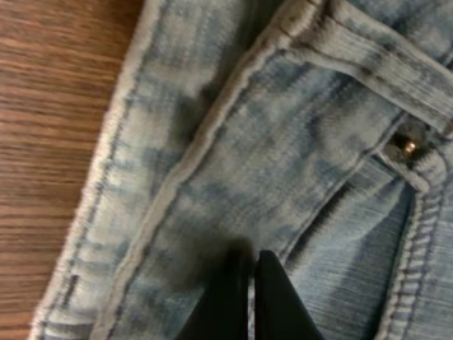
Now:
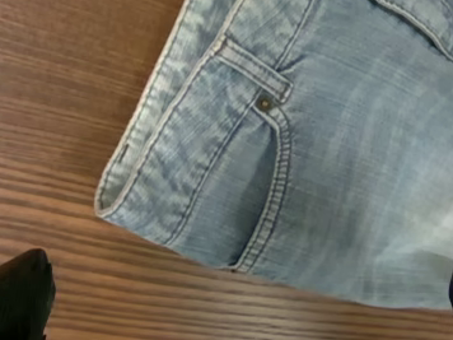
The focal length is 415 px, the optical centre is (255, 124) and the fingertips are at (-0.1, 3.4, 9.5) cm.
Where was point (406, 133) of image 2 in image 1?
out of view
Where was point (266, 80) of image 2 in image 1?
[424, 96]
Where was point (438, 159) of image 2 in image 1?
out of view
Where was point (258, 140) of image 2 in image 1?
[376, 208]
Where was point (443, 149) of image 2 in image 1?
out of view
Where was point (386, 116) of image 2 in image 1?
out of view
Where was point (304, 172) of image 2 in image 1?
out of view
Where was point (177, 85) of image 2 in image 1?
[186, 129]
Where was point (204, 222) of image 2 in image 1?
out of view
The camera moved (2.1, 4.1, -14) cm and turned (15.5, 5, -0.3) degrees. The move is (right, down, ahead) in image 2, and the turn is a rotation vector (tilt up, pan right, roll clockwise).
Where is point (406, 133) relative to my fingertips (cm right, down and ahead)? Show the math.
In image 1: out of view, so can't triangulate
Depth ≈ 28.8 cm
Right of the camera = (x − centre x) × depth / focal length = (406 − 255) × 28.8 / 415 = 10.5 cm
Down from the camera = (y − centre y) × depth / focal length = (133 − 124) × 28.8 / 415 = 0.6 cm
From the fingertips = (right, down, depth) − fingertips = (10.5, 0.6, 28.8) − (-0.1, 3.4, 9.5) = (10.6, -2.8, 19.3) cm
Is that point where the fingertips would close? no
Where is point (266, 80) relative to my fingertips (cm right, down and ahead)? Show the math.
In image 1: (424, 96)
Lens distortion: small
Corrected for the turn = (424, 96) rotated by (-15.5, -5, 0.3) degrees = (386, 209)
Parallax in y = 209 − 80 = 129 px
Pixels from centre = 209 − 124 = 85 px
Depth = (focal length × move down − pixels from centre × move ahead) / parallax = (415 × 4.1 − 85 × (-14)) / 129 = (1701.5 − (-1190)) / 129 = 2891.5 / 129 = 22.4 cm
Right of the camera = (x − centre x) × depth / focal length = (266 − 255) × 22.4 / 415 = 0.6 cm
Down from the camera = (y − centre y) × depth / focal length = (80 − 124) × 22.4 / 415 = -2.4 cm
From the fingertips = (right, down, depth) − fingertips = (0.6, -2.4, 22.4) − (-0.1, 3.4, 9.5) = (0.7, -5.8, 12.9) cm
Is that point where the fingertips would close? no
